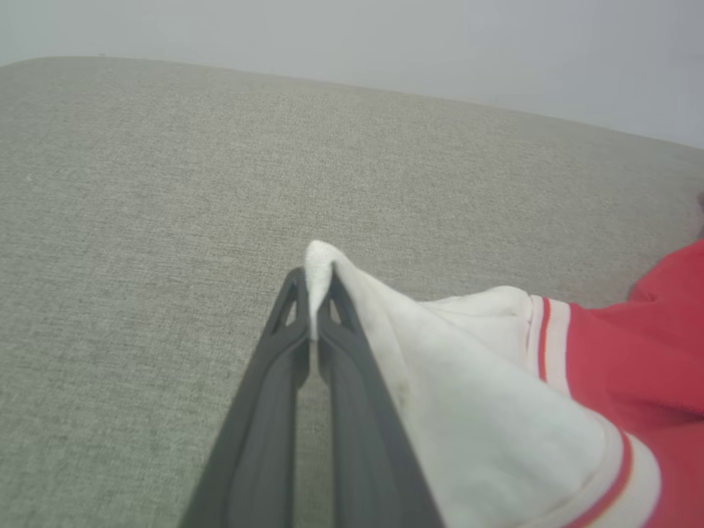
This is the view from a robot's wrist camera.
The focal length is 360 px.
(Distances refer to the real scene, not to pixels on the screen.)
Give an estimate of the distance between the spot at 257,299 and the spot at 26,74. Approx. 0.363 m.
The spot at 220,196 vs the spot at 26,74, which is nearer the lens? The spot at 220,196.
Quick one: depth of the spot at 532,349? Approx. 0.157 m.
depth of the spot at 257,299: Approx. 0.165 m.
